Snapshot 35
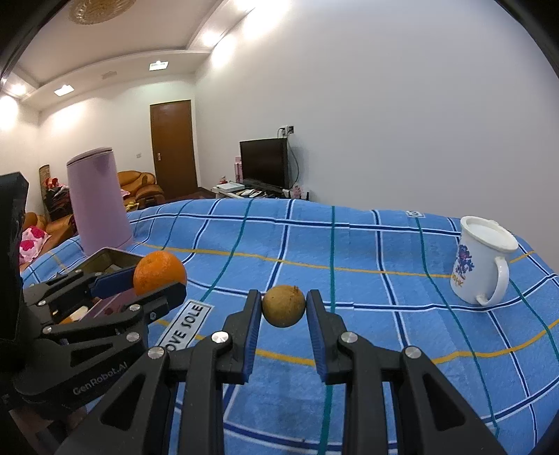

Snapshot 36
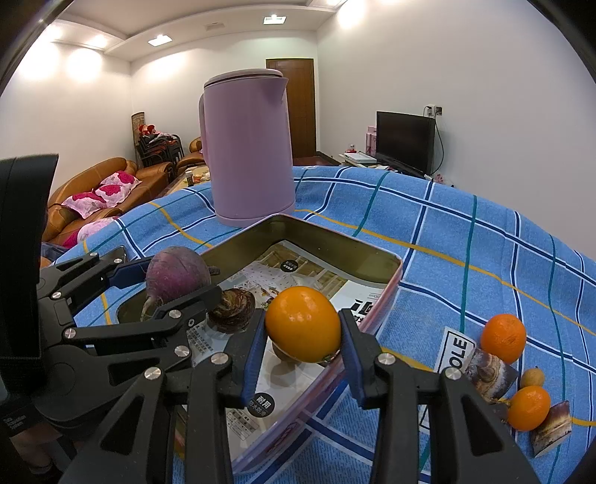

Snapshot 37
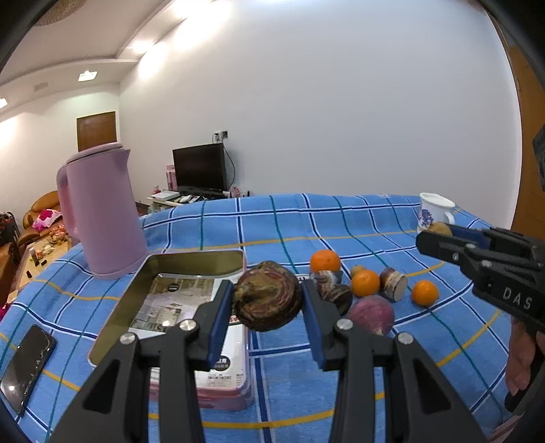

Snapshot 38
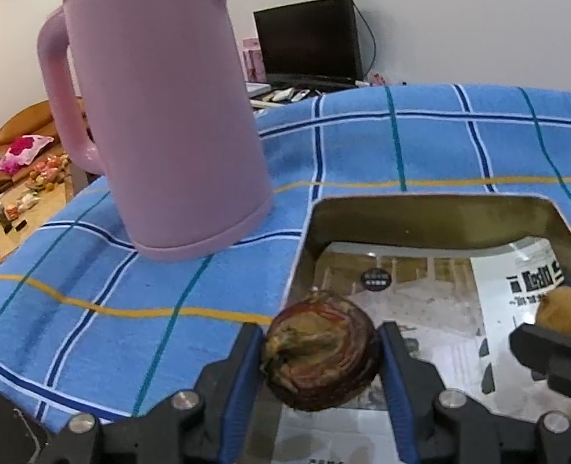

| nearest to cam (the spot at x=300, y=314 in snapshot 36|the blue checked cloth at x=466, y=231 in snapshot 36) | The spot at x=300, y=314 in snapshot 36 |
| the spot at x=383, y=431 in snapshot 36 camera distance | 4.6 cm |
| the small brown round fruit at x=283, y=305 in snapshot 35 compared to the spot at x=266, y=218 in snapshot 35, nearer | The small brown round fruit at x=283, y=305 in snapshot 35 |
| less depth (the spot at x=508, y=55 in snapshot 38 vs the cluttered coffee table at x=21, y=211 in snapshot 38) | The spot at x=508, y=55 in snapshot 38 |
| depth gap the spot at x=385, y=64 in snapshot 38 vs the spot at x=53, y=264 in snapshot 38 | 133.4 cm |
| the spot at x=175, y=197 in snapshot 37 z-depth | 211.1 cm |
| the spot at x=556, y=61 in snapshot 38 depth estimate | 93.5 cm |
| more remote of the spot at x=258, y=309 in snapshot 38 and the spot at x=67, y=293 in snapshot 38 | The spot at x=67, y=293 in snapshot 38 |
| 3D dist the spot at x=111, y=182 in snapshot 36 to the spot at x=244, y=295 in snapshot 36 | 280.5 cm |
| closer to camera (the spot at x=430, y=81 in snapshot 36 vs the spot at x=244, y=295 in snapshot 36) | The spot at x=244, y=295 in snapshot 36 |
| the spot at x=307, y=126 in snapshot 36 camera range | 390.4 cm |
